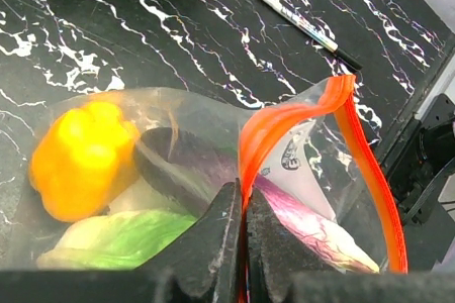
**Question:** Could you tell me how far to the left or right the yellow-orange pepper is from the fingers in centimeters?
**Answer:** left 10.7 centimetres

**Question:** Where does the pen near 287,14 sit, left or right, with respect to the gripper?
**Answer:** right

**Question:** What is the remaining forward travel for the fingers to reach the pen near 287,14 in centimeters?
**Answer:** 37.4 centimetres

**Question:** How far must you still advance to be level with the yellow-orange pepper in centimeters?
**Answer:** 8.6 centimetres

